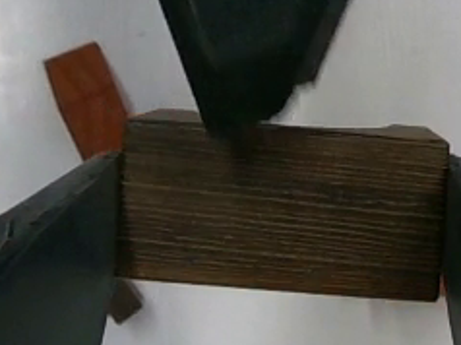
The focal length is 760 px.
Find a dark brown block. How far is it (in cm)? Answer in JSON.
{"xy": [324, 212], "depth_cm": 13.6}
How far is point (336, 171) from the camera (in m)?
0.14
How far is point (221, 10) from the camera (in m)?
0.11
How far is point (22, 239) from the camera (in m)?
0.10
